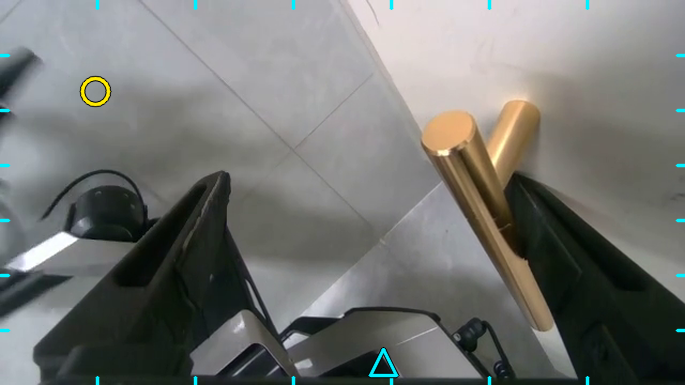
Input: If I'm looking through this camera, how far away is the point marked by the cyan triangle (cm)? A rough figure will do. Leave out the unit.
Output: 75
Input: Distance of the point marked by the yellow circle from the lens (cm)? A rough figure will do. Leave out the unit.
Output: 66
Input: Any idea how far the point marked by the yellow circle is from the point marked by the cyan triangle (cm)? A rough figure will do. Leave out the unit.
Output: 79
